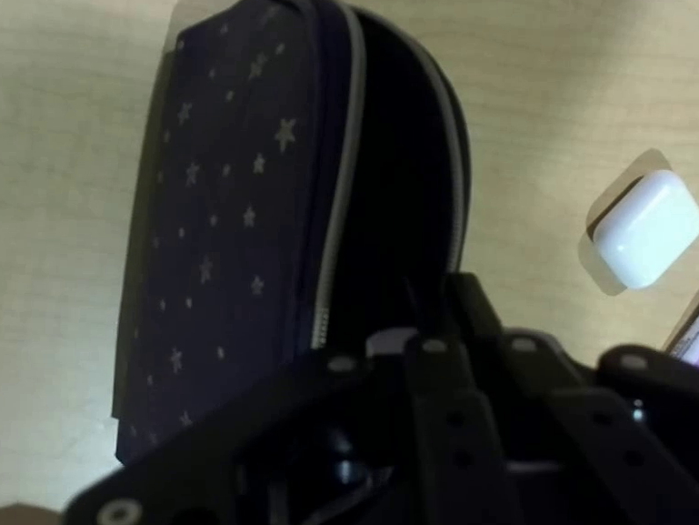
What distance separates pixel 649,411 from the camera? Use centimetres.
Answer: 11.5 centimeters
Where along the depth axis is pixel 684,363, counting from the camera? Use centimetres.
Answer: 12.4 centimeters
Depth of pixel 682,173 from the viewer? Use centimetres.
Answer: 34.3 centimeters
